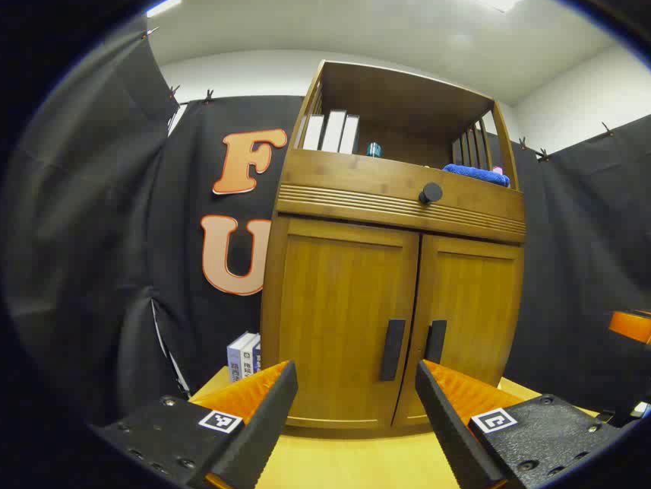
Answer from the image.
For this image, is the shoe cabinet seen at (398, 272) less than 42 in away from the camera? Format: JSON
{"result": true}
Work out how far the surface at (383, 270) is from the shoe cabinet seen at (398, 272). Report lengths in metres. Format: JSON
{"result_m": 0.028}
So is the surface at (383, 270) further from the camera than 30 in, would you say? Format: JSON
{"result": false}
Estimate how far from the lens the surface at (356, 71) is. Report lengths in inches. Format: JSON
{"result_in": 22.6}
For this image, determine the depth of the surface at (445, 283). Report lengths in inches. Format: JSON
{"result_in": 16.8}
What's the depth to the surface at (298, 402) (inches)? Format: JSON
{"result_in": 15.8}
